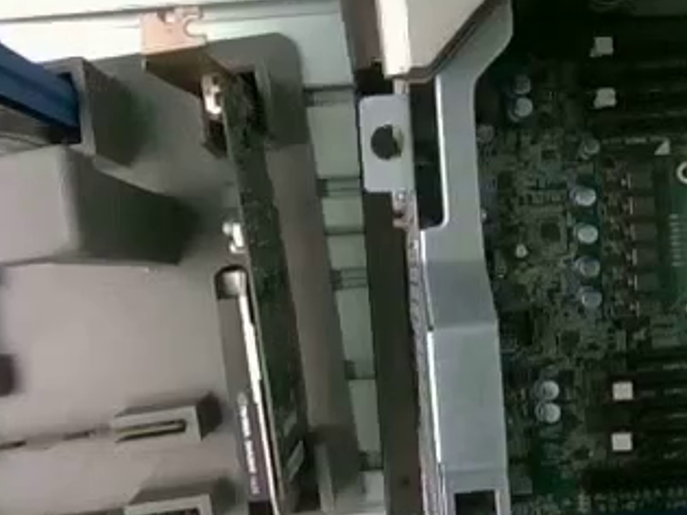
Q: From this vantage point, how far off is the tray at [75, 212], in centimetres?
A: It's roughly 23.5 centimetres from the lens.
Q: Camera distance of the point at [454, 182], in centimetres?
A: Close to 22.2 centimetres.
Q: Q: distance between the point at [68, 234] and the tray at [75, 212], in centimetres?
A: Close to 0.6 centimetres.
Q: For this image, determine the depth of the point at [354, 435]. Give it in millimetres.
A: That's 371 millimetres.
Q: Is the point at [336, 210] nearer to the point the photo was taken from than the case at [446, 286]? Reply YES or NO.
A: NO
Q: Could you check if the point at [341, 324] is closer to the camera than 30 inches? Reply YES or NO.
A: YES
